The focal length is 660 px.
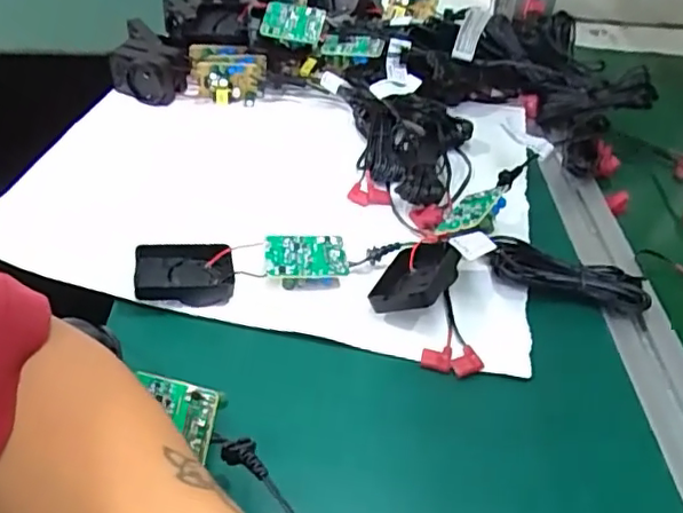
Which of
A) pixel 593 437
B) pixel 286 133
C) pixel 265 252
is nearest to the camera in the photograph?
pixel 593 437

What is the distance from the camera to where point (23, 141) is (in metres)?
1.051

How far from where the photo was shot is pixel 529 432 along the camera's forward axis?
0.344 meters

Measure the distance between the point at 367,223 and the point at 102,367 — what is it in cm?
40.5

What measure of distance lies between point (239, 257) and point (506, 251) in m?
0.166

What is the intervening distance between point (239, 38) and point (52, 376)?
423 millimetres

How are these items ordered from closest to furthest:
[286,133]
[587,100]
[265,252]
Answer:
[265,252]
[587,100]
[286,133]

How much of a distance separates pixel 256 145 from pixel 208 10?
140mm

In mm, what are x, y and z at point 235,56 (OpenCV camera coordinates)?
(-95, -178, 587)

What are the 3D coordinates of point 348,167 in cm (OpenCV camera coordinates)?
(0.6, -8.2, 61.3)

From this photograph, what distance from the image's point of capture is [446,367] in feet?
1.217

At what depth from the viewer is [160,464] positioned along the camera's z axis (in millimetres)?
230

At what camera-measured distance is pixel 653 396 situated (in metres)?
0.360

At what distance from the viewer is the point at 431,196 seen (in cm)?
46.3

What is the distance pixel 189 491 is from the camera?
220mm

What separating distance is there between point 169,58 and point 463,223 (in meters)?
0.306

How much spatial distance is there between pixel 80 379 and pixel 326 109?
15.34 inches

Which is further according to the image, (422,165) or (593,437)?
(422,165)

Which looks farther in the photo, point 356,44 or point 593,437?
point 356,44

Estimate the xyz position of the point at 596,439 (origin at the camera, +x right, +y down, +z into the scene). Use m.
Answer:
(0.130, 0.093, 0.344)

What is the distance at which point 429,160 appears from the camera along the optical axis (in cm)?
48.8

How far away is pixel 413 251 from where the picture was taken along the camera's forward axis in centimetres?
41.3

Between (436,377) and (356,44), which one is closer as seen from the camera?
(436,377)
